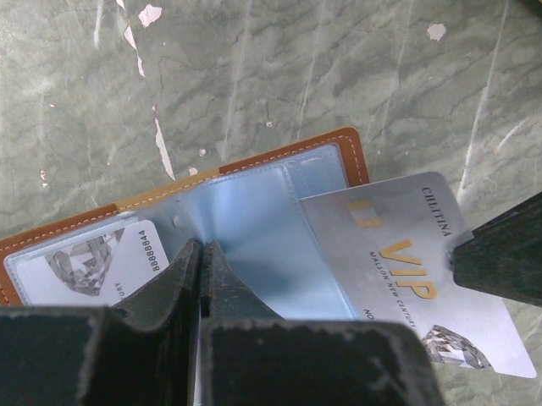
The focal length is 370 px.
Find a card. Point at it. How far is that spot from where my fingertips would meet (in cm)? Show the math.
Where the fingertips would meet: pixel (204, 248), depth ≈ 14.9 cm
Card: pixel (86, 272), depth ≈ 14.5 cm
Ahead = object depth - fingertip depth = 14.5 - 14.9 = -0.4 cm
Right of the fingertips ≈ -4.7 cm
Down from the fingertips ≈ 1.0 cm
Total distance = √(ahead² + right² + down²) = √((-0.4)² + (-4.7)² + 1.0²) = 4.8 cm
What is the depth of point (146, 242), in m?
0.14
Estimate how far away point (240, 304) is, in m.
0.08
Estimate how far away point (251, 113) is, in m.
0.14
